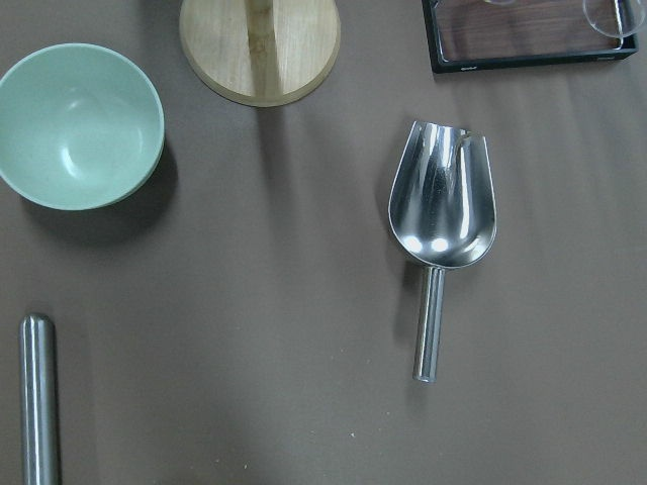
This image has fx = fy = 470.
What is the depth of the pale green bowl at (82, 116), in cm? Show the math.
Real span ~ 13.2 cm
Opposite edges: (81, 43), (81, 208)
Span in the image = 208 - 43 = 165 px
Distance = focal length * real span / span in the image = 470 * 13.2 / 165 = 37.6 cm
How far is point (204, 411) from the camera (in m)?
0.408
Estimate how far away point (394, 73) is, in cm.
45.7
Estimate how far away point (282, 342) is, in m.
0.420
